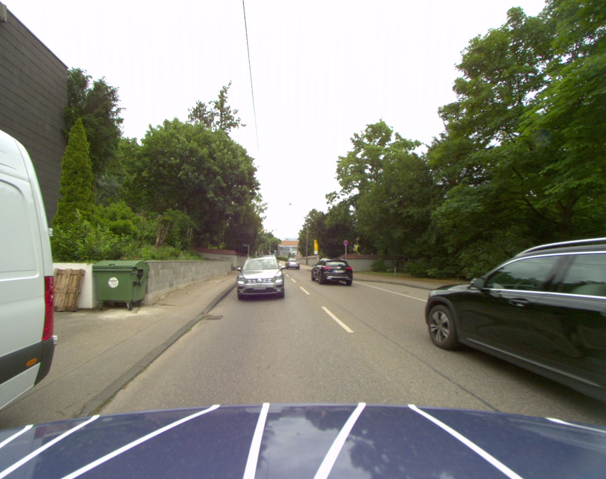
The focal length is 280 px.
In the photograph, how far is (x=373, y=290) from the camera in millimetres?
14761

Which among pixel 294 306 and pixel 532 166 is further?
pixel 532 166

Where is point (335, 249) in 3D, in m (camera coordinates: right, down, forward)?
(3.76, 1.29, 35.16)

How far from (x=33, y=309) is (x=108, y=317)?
6.18 m

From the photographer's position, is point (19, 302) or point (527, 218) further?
point (527, 218)

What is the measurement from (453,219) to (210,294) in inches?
513

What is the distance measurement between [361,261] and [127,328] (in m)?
28.8

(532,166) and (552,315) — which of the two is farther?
(532,166)

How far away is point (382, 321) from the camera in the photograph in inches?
290

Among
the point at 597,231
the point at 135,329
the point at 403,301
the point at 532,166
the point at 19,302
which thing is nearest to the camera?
the point at 19,302

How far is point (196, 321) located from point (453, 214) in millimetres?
13818

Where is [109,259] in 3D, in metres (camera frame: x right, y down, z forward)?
(-7.24, 0.73, 9.73)

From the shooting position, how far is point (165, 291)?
32.8 feet

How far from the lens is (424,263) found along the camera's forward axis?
880 inches

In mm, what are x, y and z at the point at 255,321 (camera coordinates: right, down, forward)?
(-1288, 2193, 7332)

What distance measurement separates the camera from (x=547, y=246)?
18.6 m

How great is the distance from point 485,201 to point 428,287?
501 cm

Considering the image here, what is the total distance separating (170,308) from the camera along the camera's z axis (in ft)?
28.7

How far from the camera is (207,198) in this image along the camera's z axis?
25.2 metres

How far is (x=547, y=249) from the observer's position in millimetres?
18479

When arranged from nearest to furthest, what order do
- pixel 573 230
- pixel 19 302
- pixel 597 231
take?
pixel 19 302 → pixel 597 231 → pixel 573 230

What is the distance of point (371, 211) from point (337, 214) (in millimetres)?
8578

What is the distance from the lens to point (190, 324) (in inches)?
270
